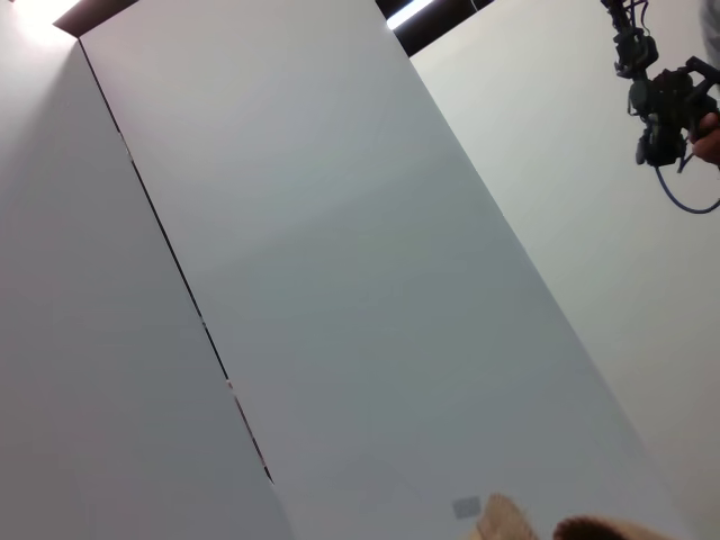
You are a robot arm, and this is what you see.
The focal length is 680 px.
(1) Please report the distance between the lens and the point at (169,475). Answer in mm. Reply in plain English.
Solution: Looking through the camera, the point at (169,475) is about 748 mm away.
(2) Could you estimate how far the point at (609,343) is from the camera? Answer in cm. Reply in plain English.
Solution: The point at (609,343) lies at roughly 218.2 cm from the camera.
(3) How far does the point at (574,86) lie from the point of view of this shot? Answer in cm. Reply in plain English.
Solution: Seen from the camera, the point at (574,86) lies at a depth of 231.2 cm.
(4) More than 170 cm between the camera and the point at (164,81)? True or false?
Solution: False.
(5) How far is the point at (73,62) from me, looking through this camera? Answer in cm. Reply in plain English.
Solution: Looking through the camera, the point at (73,62) is about 104.4 cm away.
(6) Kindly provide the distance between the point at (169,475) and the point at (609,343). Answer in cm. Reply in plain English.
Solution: The vector from the point at (169,475) to the point at (609,343) has a length of 175.3 cm.
